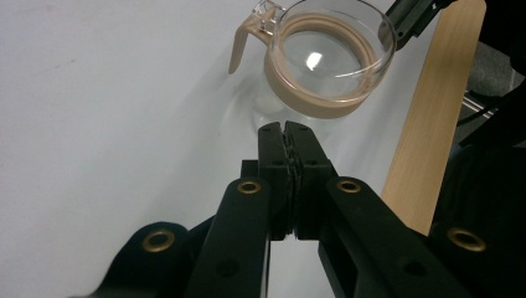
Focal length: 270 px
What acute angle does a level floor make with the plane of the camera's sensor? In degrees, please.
24°.
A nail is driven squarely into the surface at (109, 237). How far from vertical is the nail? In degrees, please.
0°.
